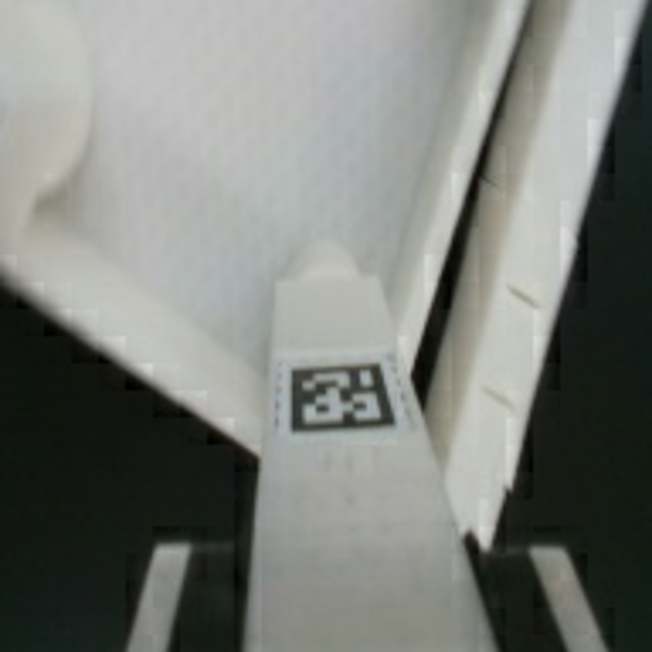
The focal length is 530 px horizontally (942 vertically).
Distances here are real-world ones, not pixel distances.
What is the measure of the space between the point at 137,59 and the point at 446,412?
12.3 cm

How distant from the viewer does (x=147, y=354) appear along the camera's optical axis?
0.171 m

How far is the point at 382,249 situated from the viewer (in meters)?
0.192

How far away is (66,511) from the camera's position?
0.657 ft

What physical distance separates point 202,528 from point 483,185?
0.126 meters

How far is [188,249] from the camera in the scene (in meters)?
0.188

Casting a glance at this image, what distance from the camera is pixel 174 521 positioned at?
204 mm

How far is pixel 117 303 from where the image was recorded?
177 mm

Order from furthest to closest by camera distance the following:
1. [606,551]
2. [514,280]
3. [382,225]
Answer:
[606,551]
[382,225]
[514,280]

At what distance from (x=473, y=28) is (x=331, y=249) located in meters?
0.064

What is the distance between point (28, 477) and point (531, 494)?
0.190m

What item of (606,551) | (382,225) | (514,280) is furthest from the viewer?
(606,551)

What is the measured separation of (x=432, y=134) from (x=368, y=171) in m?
0.024

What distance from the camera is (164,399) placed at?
0.645 feet

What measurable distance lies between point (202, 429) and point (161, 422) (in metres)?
0.015

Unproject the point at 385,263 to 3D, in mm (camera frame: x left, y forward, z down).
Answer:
(-21, 193, -13)

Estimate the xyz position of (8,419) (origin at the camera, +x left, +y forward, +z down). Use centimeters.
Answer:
(11.4, 19.3, 1.9)

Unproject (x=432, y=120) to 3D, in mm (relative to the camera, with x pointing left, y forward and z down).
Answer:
(-37, 187, -40)

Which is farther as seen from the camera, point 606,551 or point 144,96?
point 606,551

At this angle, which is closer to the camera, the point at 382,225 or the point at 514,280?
the point at 514,280

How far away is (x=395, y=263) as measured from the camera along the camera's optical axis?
0.193 metres

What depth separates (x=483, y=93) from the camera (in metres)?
0.163
